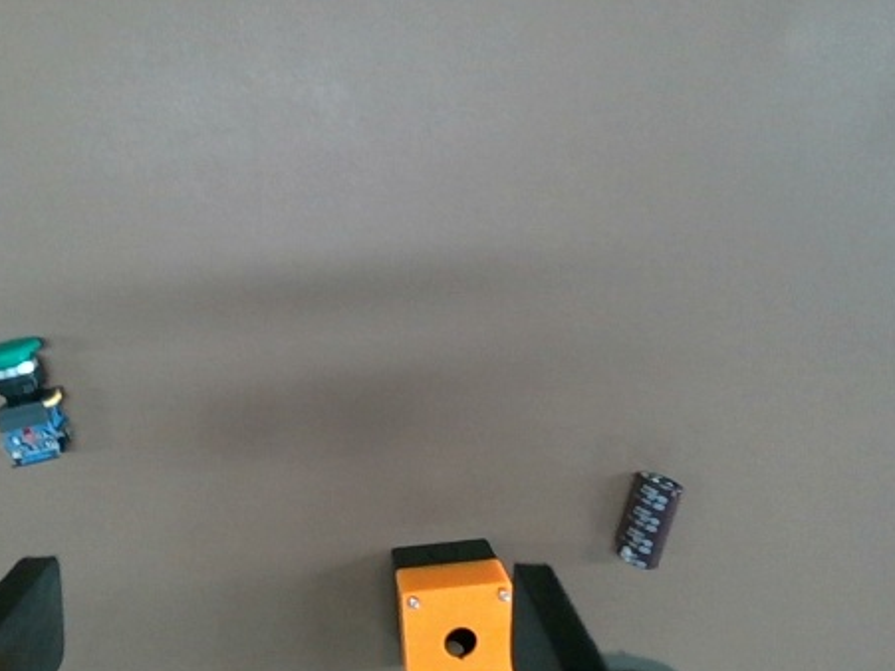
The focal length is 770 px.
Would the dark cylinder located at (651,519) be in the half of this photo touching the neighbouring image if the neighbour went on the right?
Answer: Yes.
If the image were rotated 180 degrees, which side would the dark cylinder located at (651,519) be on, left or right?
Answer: Left.
